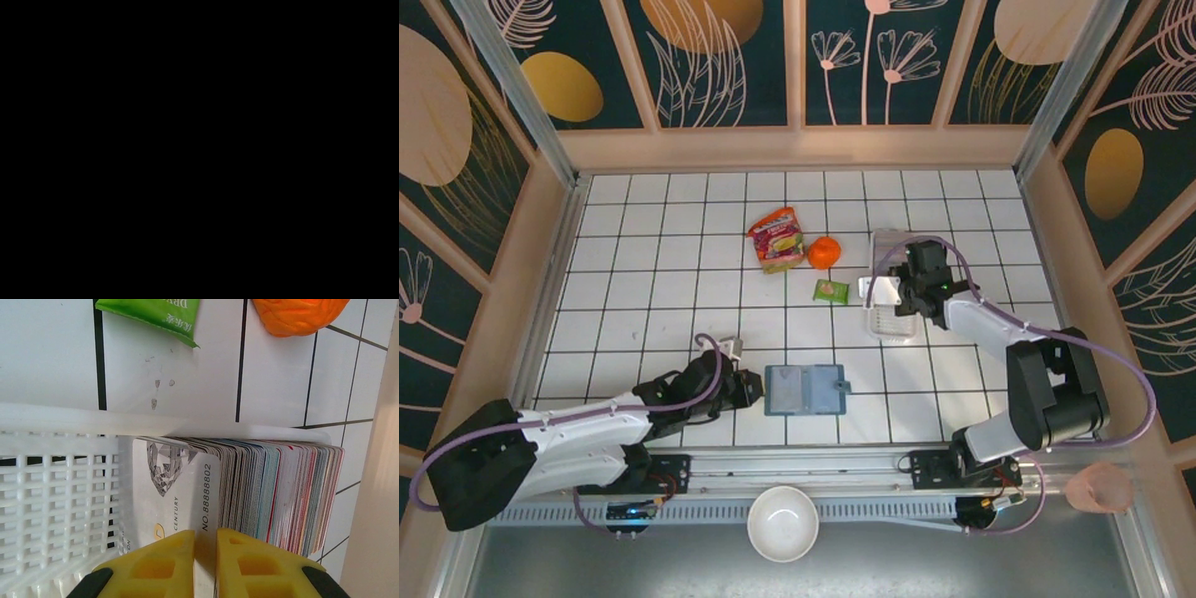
How far is the spot at (380,581) beyond the tray located at (56,504) as seen from the camera? Roughly is fine.
The spot at (380,581) is 30 centimetres farther back.

How far is the spot at (342,412) beyond the spot at (151,403) as seen from the camera? Roughly is fine.
The spot at (342,412) is 16 centimetres farther back.

How far is the spot at (371,551) beyond the thin plastic credit cards located at (280,485) as seen from the camera? Roughly is fine.
The spot at (371,551) is 29 centimetres farther back.

How far is the spot at (266,309) beyond the spot at (100,380) as seen from the camera? Roughly is fine.
The spot at (266,309) is 4 centimetres farther back.

How far from the camera would you say the spot at (354,385) is? Roughly is fine.
The spot at (354,385) sits about 31 centimetres away.

